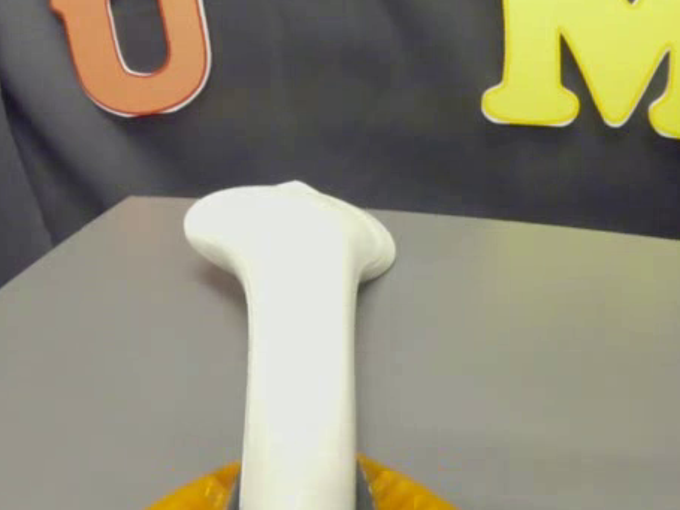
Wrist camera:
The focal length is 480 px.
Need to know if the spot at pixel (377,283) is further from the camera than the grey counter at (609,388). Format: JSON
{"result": true}
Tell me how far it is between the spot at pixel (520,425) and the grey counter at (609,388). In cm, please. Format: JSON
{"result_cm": 5.1}
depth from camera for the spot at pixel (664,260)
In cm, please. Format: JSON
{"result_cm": 27.5}
